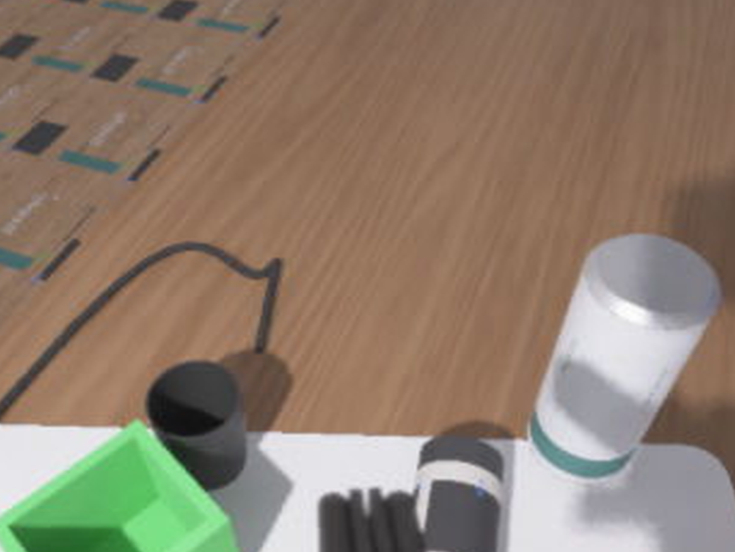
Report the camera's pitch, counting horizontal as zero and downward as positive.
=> 46°
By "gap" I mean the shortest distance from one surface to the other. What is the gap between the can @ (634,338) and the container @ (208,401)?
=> 15 cm
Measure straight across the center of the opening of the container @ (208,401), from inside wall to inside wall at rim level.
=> 4 cm
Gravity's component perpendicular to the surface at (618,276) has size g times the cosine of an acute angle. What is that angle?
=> 0°
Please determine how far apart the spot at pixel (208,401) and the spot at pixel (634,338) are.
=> 22 cm
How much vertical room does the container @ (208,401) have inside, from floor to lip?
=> 6 cm
